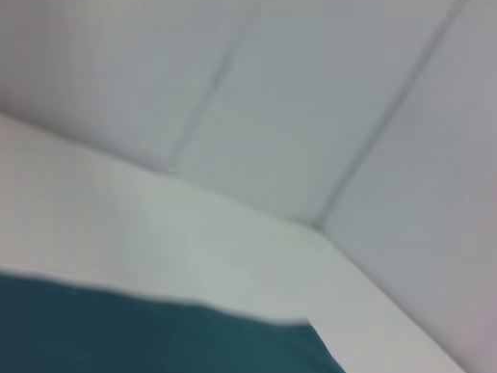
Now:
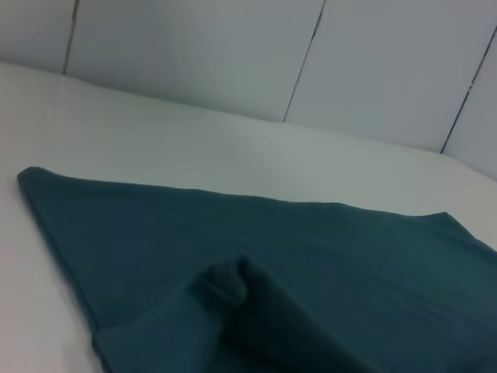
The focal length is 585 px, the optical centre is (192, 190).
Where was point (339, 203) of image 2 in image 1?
[203, 305]
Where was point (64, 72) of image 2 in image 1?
out of view
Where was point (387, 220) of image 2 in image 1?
[248, 327]
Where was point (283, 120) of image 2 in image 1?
[168, 171]
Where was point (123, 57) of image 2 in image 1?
[0, 69]
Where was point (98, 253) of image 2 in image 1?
out of view
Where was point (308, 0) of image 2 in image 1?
[218, 56]
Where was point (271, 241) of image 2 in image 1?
[109, 363]
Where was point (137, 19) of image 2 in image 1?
[24, 31]
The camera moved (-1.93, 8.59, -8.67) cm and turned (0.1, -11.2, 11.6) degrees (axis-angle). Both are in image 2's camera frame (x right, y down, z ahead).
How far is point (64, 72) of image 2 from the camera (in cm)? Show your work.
Same point in image 1: out of view, so can't triangulate
Depth by eye ≈ 91.3 cm
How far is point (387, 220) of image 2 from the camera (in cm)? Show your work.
Same point in image 1: (248, 327)
Lens distortion: small
Without the rotation = (248, 327) rotated by (-0.1, 11.2, -11.6) degrees = (395, 308)
Disparity in y = 308 - 220 = 88 px
Pixels from centre = 308 - 190 = 118 px
Depth = (focal length × move down - pixels from centre × move ahead) / disparity = (585 × 8.59 - 118 × (-8.67)) / 88 = (5025.15 - (-1023.06)) / 88 = 6048.21 / 88 = 68.7 cm
